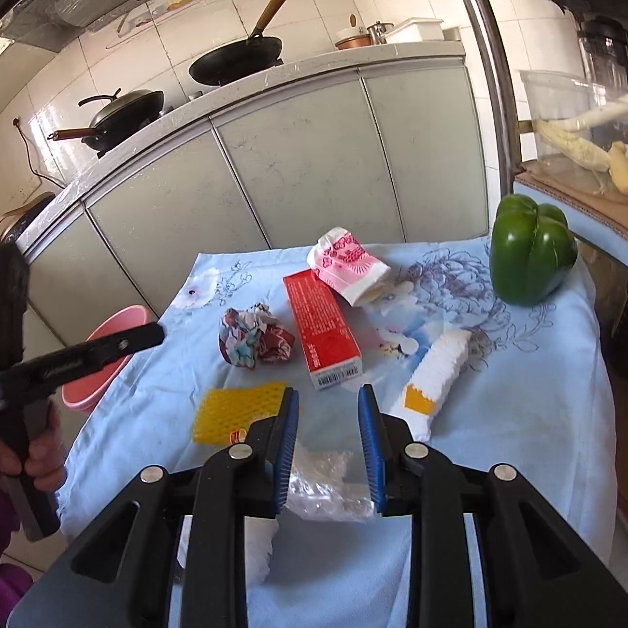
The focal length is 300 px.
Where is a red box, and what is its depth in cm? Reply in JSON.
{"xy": [330, 347], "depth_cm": 23.1}
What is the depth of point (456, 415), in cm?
18.1
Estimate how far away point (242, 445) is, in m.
0.082
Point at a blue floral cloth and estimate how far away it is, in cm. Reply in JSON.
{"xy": [531, 402], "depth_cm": 16.4}
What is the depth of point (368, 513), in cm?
14.6
